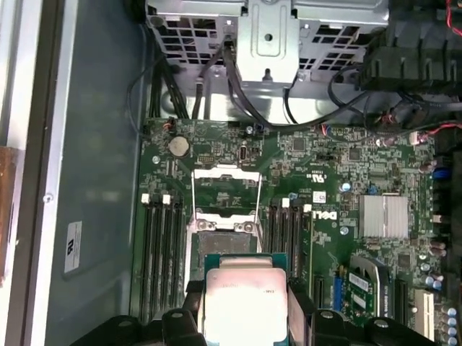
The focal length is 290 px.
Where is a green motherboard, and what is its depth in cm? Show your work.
Location: (334, 200)
Edges: (136, 218), (432, 234)
Apparent span = √((432 − 136)² + (234 − 218)²) = 296 px
Actual span ≈ 30.1 cm
Depth = focal length × actual span ÷ apparent span = 290 × 30.1 ÷ 296 = 29.5 cm
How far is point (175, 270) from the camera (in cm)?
28.3
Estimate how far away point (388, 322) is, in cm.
10.4
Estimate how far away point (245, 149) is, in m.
0.285
